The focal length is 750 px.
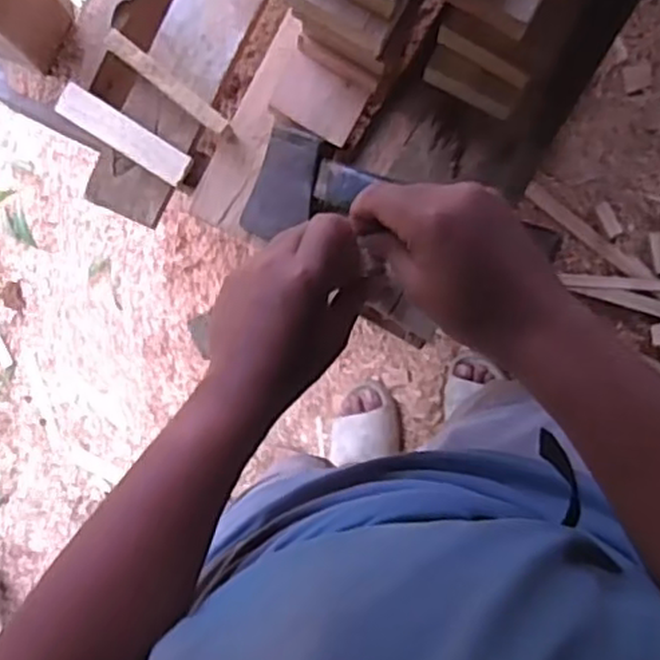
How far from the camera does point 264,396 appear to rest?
0.509 m

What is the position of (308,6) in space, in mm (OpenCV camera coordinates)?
(-15, -220, 536)

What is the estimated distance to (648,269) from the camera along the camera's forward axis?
1378mm

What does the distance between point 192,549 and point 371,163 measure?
1.342 ft

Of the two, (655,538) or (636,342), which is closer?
(655,538)

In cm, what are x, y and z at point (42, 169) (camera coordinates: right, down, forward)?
(-60.5, -33.5, 161.3)

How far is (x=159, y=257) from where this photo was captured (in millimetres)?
1384

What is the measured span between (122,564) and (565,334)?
11.60 inches

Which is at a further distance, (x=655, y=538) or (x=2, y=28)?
(x=2, y=28)

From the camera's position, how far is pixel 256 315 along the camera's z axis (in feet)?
1.662

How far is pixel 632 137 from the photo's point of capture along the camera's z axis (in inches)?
55.21

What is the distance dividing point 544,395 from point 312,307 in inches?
6.62

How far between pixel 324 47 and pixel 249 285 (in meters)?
0.271

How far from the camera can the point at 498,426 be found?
68.8 centimetres

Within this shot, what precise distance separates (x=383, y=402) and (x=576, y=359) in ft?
3.236

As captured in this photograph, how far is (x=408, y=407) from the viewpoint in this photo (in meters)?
1.389

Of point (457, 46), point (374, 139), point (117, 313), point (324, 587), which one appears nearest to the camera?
point (324, 587)

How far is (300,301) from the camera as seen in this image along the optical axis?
50.3cm

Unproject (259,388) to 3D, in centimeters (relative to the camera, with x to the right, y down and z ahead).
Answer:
(-4.8, 4.0, 50.7)

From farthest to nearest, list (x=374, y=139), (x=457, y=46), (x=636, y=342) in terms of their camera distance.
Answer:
(x=636, y=342), (x=374, y=139), (x=457, y=46)

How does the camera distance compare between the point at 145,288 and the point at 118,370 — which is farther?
the point at 118,370

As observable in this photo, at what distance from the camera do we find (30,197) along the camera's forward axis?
1.640 m
